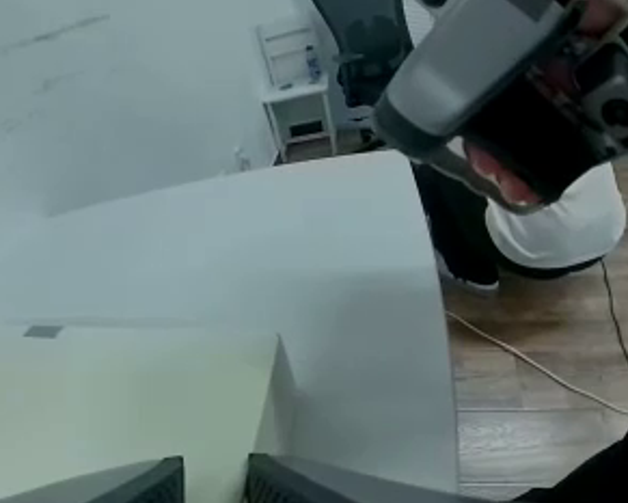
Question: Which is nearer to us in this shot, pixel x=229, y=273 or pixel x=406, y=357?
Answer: pixel x=406, y=357

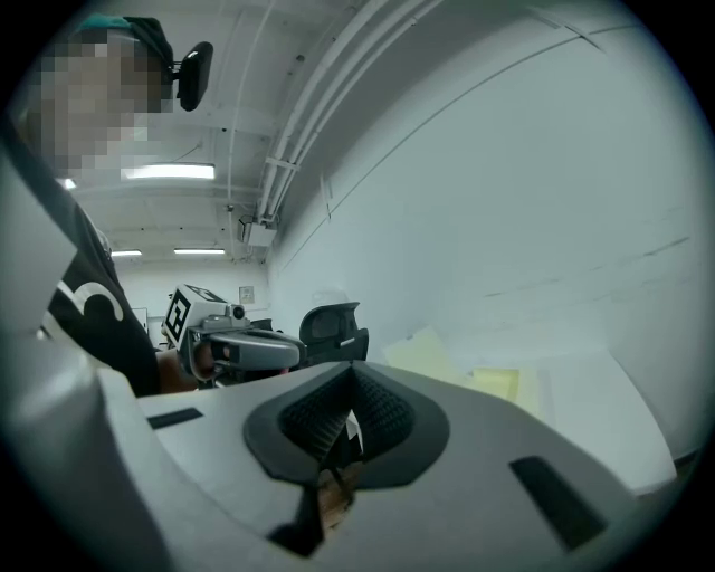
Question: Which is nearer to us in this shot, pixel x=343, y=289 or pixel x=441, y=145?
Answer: pixel x=441, y=145

